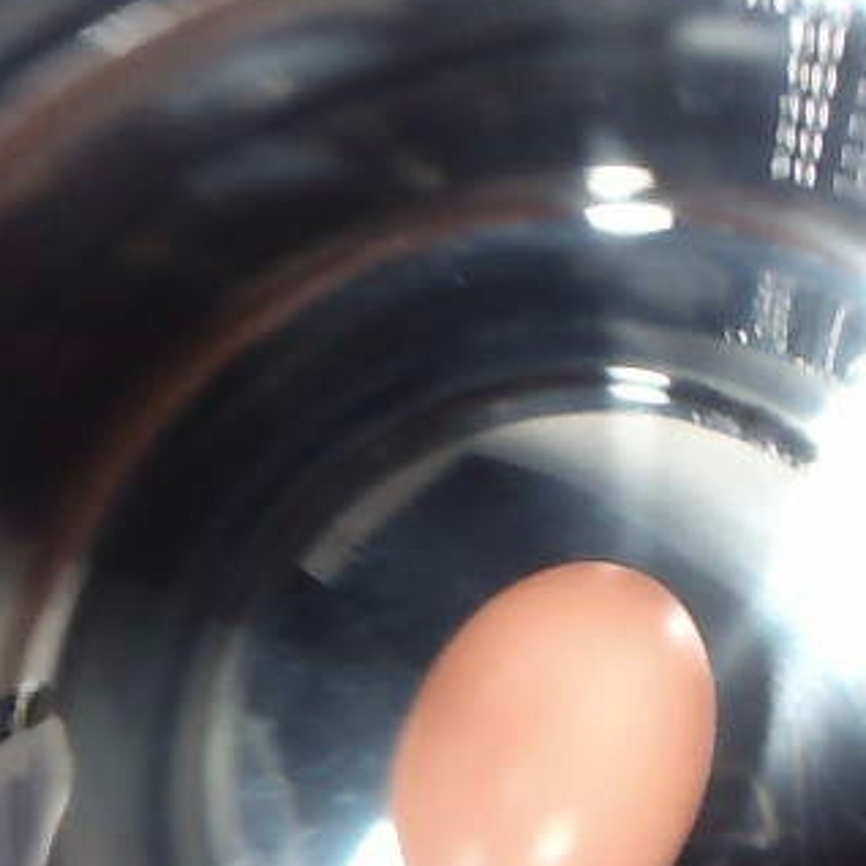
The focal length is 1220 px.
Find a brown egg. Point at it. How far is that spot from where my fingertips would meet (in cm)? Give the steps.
Where the fingertips would meet: at (494, 717), depth ≈ 13.4 cm
Brown egg: at (548, 782), depth ≈ 15.5 cm
Forward = object depth - fingertip depth = 15.5 - 13.4 = 2.1 cm
Right of the fingertips ≈ 0.7 cm
Down from the fingertips ≈ 1.2 cm
Straight-line distance = √(forward² + right² + down²) = √(2.1² + 0.7² + 1.2²) = 2.5 cm
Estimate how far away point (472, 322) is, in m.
0.211
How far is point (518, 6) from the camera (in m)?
0.159
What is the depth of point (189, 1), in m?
0.155
